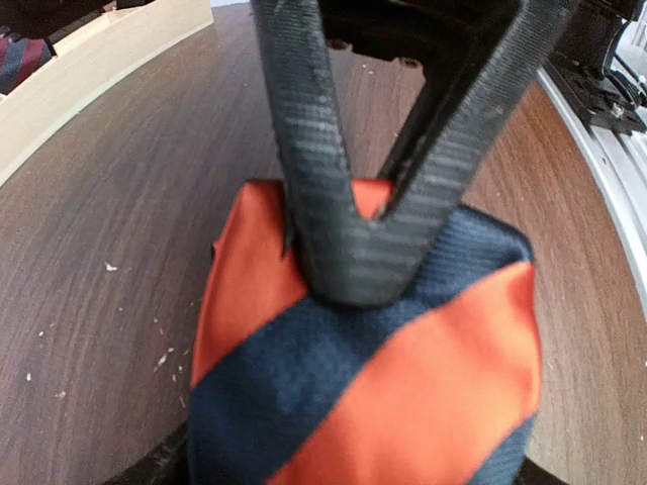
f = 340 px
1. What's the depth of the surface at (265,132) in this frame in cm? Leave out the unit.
17.9
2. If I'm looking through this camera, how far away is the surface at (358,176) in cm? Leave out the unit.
15.7
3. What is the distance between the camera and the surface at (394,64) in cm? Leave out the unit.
22.4
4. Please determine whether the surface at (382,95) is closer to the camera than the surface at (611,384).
no
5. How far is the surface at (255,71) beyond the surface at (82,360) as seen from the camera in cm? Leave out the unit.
11.4
